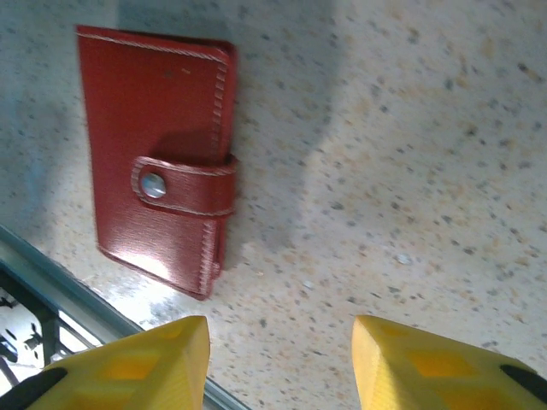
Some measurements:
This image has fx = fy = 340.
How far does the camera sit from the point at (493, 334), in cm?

11.3 cm

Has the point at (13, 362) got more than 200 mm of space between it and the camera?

yes

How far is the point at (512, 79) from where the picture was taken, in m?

0.089 m

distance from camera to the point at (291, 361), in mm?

161 mm

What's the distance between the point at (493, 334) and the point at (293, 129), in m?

0.100 m

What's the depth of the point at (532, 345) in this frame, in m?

0.109 m

